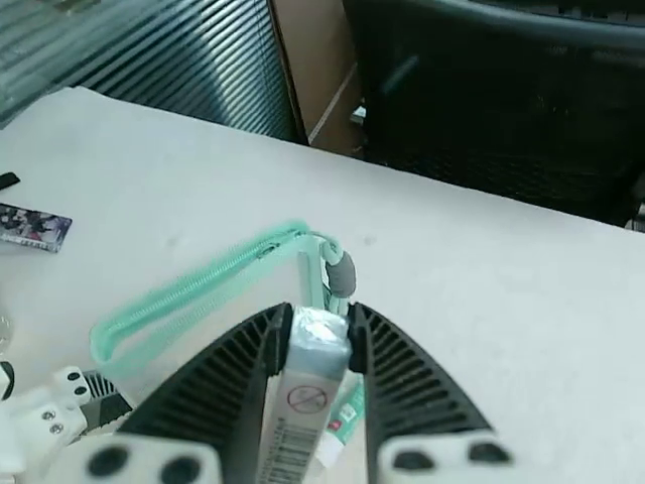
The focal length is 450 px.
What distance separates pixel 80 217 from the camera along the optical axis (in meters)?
0.547

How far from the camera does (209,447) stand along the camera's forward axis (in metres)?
0.074

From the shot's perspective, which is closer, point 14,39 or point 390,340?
point 390,340

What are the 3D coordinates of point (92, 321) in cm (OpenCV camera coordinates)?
(-24.0, 7.9, 45.5)

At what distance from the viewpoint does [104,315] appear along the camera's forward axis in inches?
18.09

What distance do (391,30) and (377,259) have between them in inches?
11.19

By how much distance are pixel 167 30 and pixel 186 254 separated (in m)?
0.639

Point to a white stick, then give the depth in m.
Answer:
(301, 383), 0.133 m

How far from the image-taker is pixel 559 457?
14.26 inches

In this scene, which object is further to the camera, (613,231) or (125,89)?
(125,89)

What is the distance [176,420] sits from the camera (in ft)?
0.271

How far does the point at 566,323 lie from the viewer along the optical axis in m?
0.437

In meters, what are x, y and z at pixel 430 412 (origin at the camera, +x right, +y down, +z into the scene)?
(0.018, 0.032, 0.085)

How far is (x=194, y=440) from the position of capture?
0.078 metres

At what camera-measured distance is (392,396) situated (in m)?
0.090

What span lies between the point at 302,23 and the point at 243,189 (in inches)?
30.56

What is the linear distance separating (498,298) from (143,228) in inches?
15.76

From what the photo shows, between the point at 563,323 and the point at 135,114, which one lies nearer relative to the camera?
the point at 563,323
